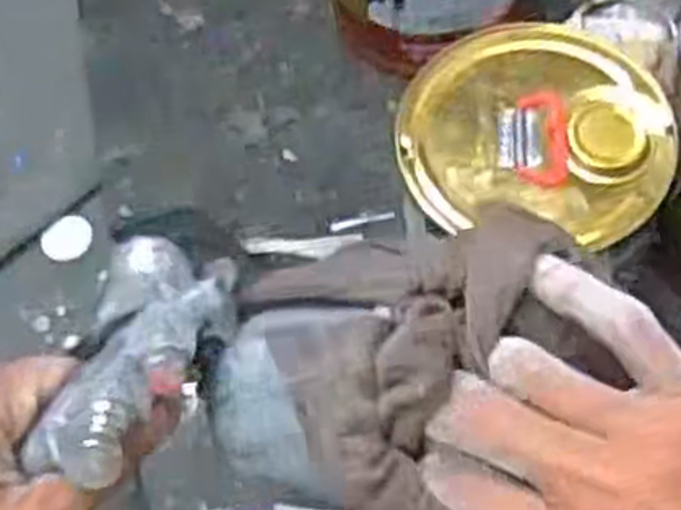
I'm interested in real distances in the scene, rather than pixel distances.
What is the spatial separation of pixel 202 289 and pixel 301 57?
0.573m

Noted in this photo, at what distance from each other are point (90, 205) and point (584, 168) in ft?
1.371

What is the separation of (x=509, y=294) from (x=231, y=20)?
2.183 ft

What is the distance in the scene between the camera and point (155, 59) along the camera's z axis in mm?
953

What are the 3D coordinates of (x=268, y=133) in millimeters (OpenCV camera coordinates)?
(-57, -98, 907)

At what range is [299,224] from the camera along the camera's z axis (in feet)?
2.857

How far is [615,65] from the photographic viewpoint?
67.3 cm

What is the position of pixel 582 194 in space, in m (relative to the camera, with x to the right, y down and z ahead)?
(0.140, -0.035, 0.643)

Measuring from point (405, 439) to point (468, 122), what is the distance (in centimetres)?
36.6

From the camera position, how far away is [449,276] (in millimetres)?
347

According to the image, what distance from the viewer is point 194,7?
3.187ft

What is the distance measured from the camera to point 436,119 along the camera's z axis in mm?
667

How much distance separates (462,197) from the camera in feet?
2.138

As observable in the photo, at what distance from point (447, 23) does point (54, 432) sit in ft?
1.902

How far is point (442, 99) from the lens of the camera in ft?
2.204

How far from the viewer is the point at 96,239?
0.880m

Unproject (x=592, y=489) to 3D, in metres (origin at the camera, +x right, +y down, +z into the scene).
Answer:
(0.069, 0.064, 0.311)
